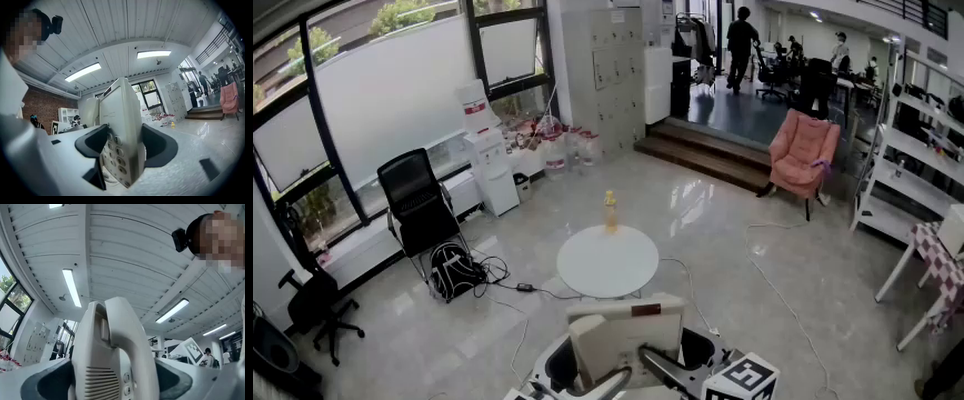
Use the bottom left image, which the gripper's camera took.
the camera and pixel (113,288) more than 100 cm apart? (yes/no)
Yes.
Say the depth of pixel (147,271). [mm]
Pixel (147,271) sits about 1752 mm away.
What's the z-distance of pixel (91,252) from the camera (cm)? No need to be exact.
Around 147 cm.
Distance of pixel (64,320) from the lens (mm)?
Estimated at 4503 mm.
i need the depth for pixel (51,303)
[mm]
Depth: 2901 mm.
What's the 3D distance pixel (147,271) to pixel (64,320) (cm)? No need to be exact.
It's about 542 cm.
